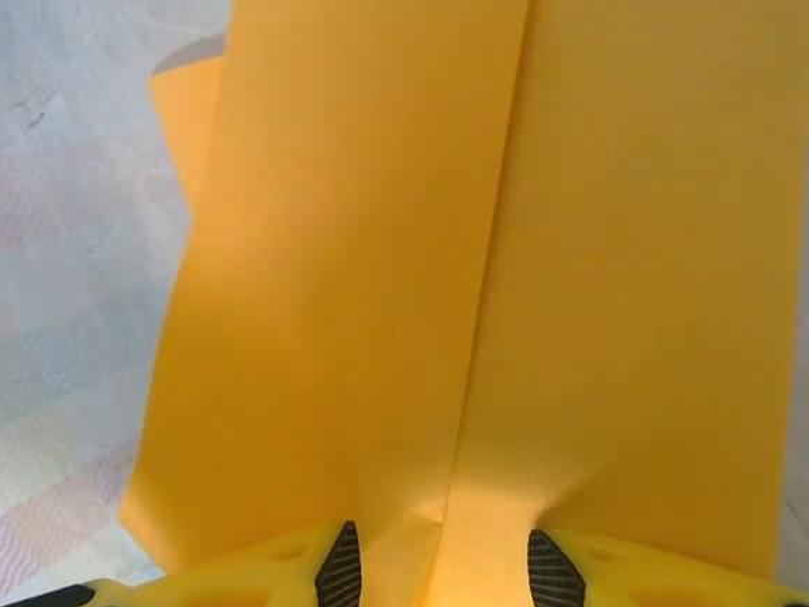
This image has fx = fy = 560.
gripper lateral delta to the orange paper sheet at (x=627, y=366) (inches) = right by 0.9
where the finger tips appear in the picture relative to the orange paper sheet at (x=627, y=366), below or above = below
